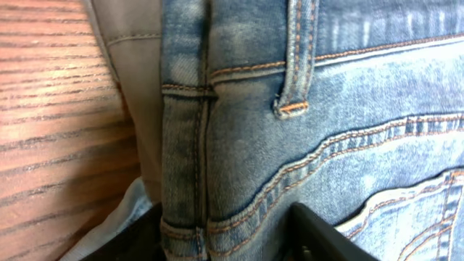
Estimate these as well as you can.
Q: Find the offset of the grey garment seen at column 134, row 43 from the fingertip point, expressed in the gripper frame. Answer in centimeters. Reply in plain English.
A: 3.5 cm to the left, 6.4 cm up and 1.9 cm forward in the hand's frame.
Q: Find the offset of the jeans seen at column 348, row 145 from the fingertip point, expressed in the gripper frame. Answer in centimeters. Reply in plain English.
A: 5.1 cm to the right, 2.3 cm up and 1.8 cm forward in the hand's frame.
